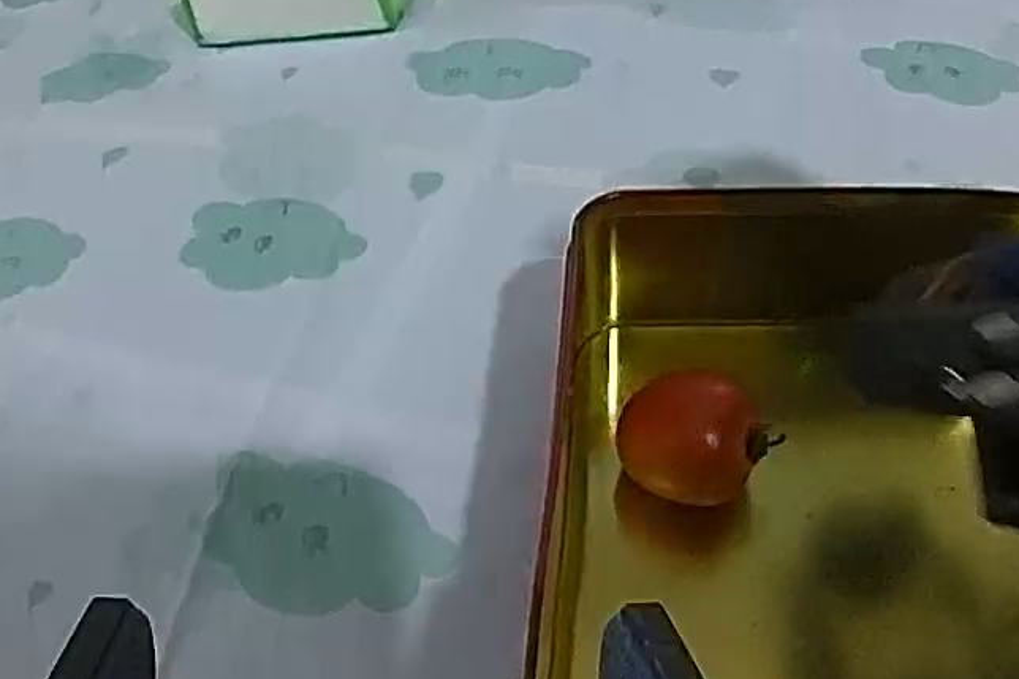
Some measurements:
Would the red tomato located at [687, 432] make it through a 0.077 m-wide passage?
Answer:
yes
